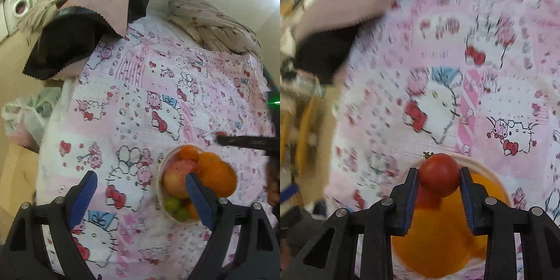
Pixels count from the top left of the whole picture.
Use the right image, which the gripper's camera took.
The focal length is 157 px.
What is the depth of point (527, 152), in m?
0.197
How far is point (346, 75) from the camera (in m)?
0.335
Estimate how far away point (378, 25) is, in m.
0.320
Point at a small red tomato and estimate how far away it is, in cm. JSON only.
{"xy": [438, 173], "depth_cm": 10.7}
